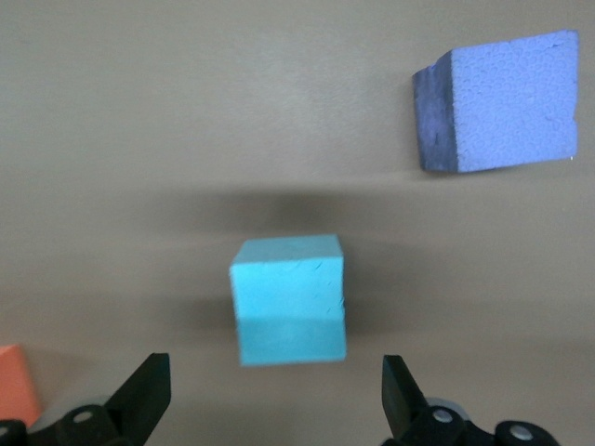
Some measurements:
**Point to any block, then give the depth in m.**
(290, 298), 0.194 m

